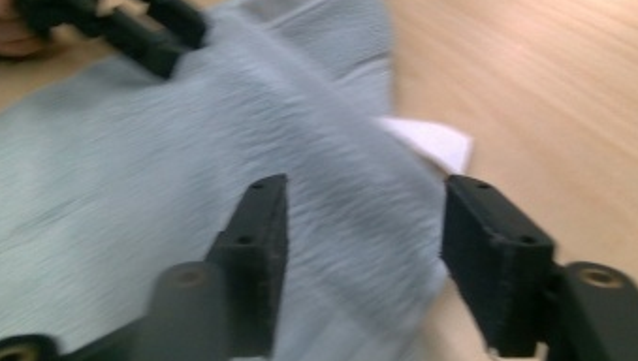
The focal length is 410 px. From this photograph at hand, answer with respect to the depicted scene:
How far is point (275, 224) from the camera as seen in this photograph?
0.278 ft

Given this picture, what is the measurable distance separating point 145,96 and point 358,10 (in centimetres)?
13.7

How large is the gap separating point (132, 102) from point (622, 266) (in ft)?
0.812

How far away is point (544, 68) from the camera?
204mm

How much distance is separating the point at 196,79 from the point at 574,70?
203mm

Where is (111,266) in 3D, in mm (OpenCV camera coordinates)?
(-86, 36, 173)

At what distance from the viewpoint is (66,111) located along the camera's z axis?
0.244 metres

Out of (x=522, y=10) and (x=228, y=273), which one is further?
(x=522, y=10)

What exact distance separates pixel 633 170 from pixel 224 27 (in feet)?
0.763

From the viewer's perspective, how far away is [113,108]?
0.239 m

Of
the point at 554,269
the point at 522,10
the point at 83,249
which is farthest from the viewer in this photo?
the point at 522,10

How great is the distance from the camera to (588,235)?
14.8cm

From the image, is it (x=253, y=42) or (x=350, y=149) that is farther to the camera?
(x=253, y=42)

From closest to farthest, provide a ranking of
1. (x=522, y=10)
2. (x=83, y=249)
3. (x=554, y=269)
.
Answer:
(x=554, y=269) < (x=83, y=249) < (x=522, y=10)

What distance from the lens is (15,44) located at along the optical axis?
0.868ft

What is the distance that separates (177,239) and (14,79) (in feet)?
0.637

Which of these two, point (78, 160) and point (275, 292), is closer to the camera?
point (275, 292)

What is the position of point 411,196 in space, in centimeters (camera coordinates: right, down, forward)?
(3.7, 0.6, 16.4)

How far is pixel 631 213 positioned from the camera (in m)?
0.151

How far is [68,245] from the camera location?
0.183m

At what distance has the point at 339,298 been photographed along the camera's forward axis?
140 millimetres

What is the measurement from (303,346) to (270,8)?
0.703 ft

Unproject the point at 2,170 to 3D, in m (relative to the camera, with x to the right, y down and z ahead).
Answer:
(-0.168, -0.006, 0.221)
